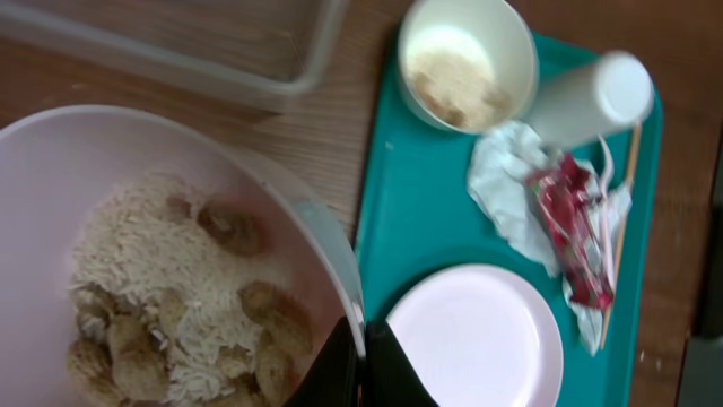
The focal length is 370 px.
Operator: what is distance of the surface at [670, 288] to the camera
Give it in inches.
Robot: The camera is 15.9 inches from the surface at [670, 288].
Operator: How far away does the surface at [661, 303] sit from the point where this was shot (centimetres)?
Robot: 40.0 centimetres, roughly.
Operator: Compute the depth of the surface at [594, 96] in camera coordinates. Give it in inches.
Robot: Estimated at 11.0 inches.
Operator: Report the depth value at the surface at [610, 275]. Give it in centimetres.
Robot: The depth is 35.9 centimetres.
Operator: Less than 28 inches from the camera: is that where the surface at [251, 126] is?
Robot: Yes
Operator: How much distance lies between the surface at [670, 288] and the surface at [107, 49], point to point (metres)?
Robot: Straight line: 0.590 metres.
